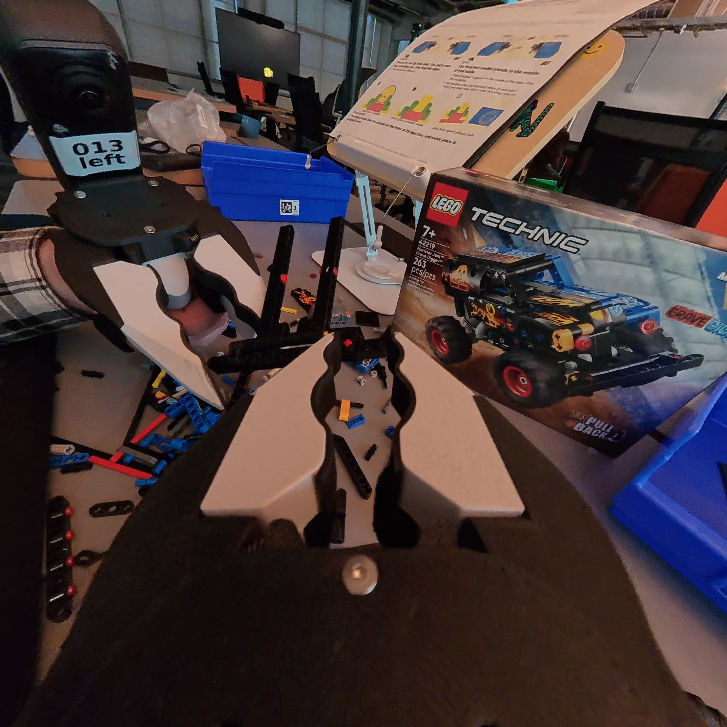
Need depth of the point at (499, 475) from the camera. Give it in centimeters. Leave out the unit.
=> 7.0
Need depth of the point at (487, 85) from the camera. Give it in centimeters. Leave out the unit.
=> 35.3
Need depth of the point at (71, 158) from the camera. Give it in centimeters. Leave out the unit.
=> 16.5
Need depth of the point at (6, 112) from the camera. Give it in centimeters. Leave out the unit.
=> 160.0
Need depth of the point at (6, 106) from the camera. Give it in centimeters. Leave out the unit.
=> 159.4
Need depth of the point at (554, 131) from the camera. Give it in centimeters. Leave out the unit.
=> 30.5
